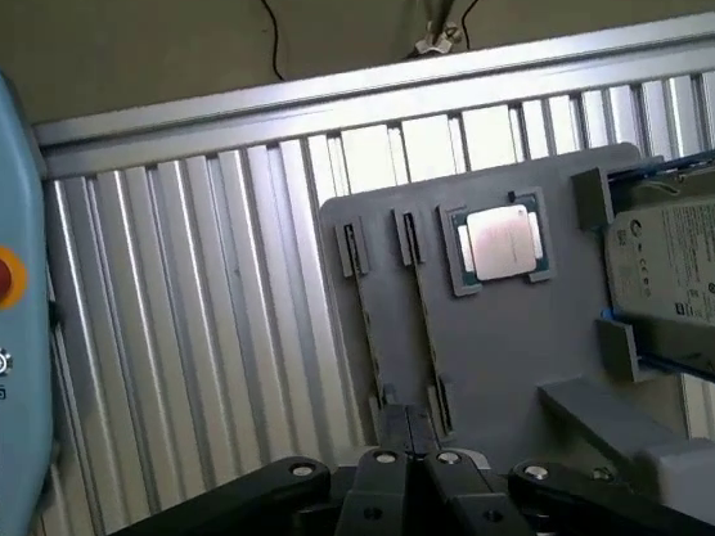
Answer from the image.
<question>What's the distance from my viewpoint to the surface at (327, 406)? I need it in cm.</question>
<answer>33.3 centimeters</answer>
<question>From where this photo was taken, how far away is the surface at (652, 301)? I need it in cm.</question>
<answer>27.2 centimeters</answer>
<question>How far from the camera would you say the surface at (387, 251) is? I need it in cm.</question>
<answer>32.2 centimeters</answer>
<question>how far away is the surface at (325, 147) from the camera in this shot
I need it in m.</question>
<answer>0.330 meters</answer>
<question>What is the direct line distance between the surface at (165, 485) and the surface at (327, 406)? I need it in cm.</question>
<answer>12.0 centimeters</answer>
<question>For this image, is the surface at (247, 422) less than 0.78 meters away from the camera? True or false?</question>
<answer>true</answer>
